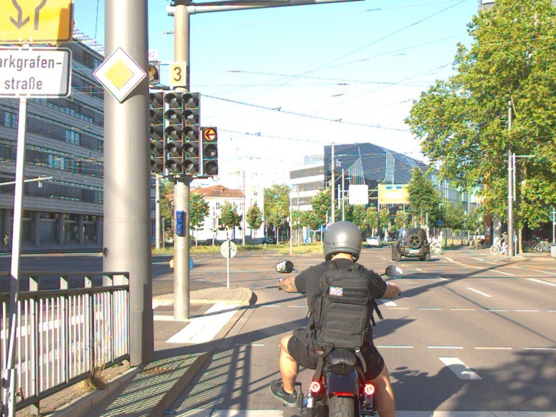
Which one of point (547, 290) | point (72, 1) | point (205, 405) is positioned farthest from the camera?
point (547, 290)

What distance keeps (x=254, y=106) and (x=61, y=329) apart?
20584 mm

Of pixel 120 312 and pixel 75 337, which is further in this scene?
pixel 120 312

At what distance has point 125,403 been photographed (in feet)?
21.9

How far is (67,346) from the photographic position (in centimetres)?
612

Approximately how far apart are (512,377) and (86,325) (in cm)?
455

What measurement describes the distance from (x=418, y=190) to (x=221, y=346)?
6488 centimetres

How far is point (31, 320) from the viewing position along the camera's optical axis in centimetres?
1385

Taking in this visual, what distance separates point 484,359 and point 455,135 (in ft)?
195

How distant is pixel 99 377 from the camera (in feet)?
22.9

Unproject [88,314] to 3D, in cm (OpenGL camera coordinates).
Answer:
(-162, -87, -695)

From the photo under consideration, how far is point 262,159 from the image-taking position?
145 ft

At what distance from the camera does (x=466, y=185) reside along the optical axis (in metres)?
69.9

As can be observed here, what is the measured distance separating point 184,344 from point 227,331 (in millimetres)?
1534

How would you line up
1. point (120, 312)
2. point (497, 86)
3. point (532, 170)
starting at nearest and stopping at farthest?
point (120, 312)
point (497, 86)
point (532, 170)

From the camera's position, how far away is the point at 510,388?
26.0ft

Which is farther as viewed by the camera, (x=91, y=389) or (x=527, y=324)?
(x=527, y=324)

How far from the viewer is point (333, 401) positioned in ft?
15.8

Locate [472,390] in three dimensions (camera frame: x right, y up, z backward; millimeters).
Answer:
(1947, -1740, -7867)

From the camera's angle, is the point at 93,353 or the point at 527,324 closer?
the point at 93,353

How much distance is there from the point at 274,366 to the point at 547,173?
6204 cm

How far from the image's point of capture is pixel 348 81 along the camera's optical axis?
902 inches

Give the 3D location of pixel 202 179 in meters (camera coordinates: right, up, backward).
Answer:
(-1.33, 0.49, -14.22)
